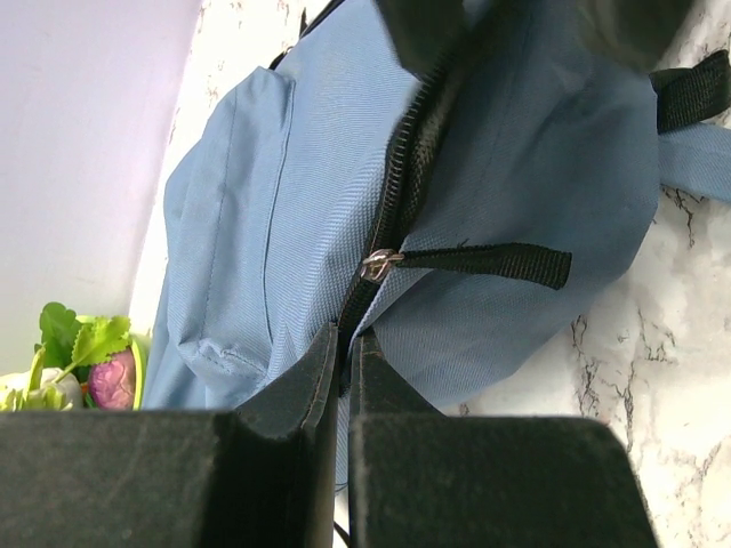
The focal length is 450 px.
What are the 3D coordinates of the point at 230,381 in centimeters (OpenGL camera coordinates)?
(-6.6, -4.9, -21.3)

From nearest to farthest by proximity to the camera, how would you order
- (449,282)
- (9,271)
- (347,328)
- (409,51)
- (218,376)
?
1. (409,51)
2. (347,328)
3. (449,282)
4. (218,376)
5. (9,271)

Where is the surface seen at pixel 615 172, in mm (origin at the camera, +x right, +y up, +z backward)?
(105, 45, -188)

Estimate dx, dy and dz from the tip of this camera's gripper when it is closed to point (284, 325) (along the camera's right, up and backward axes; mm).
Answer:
(-28, 0, -33)

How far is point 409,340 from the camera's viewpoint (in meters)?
0.167

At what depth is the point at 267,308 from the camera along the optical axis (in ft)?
0.680

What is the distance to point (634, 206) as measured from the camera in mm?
194

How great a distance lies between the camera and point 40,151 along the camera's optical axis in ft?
1.778

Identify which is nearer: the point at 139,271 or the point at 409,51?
the point at 409,51

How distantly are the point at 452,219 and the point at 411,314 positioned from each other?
0.124 ft

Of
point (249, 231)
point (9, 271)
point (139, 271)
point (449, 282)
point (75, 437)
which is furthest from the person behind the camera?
point (139, 271)

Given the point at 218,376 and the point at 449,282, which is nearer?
the point at 449,282

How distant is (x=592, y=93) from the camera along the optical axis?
0.176 meters

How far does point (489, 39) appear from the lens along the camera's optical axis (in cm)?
13.1

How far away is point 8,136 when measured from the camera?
1.696 ft

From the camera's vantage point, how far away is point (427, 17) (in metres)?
0.115

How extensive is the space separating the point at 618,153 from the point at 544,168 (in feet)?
0.142

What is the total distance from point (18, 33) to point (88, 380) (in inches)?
16.46

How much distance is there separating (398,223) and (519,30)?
0.076 metres

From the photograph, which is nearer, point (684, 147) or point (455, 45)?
point (455, 45)

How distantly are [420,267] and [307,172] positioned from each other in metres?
0.104

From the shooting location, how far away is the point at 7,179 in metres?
0.520

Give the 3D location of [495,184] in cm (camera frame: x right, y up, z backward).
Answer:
(4.3, 3.3, -15.3)

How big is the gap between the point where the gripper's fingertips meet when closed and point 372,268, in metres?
0.029

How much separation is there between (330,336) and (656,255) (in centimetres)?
20.1

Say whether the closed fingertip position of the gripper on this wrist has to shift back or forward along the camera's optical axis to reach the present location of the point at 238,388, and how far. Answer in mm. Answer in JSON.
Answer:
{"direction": "forward", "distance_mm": 66}

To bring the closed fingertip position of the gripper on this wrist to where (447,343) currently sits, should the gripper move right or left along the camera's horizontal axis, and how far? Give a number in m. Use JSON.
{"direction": "right", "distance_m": 0.038}
